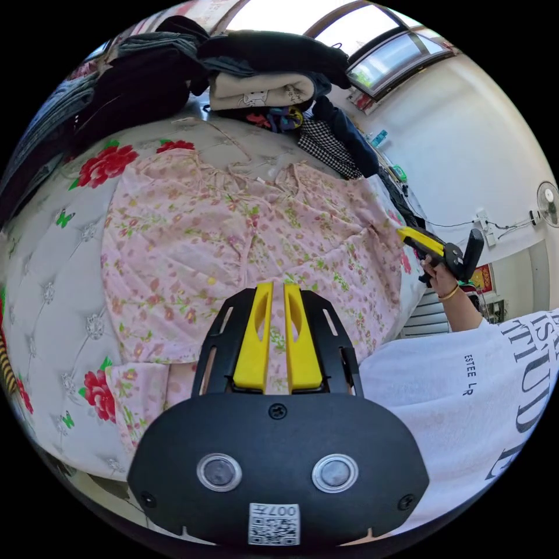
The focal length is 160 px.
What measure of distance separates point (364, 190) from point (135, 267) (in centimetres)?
66.9

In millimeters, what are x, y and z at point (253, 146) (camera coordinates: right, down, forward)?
(-81, -382, 352)

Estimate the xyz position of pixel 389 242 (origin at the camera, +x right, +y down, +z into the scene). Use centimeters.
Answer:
(32.8, -13.0, 43.0)

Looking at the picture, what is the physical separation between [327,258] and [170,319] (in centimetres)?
30.9

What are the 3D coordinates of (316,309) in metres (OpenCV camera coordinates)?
(0.021, 0.015, 0.097)

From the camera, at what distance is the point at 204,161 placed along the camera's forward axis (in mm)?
270

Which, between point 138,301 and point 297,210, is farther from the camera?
point 297,210

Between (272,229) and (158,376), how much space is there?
0.967ft

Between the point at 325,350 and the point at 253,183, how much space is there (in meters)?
0.350

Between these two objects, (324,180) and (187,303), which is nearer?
(187,303)

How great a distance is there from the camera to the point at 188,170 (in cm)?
24.7

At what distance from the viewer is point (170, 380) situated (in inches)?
6.27

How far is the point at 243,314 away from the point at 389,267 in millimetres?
490

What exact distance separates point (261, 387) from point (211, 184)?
1.100 ft

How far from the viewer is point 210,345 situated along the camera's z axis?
7.3 cm

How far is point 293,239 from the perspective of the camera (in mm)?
313

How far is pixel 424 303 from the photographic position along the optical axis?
48.01 inches

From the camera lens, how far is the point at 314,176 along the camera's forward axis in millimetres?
433

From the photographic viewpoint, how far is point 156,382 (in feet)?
0.479

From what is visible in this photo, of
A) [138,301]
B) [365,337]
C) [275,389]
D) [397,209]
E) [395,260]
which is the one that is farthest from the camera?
[397,209]

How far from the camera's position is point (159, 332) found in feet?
0.547

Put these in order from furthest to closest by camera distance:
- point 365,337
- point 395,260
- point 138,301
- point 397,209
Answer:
point 397,209 > point 395,260 > point 365,337 > point 138,301
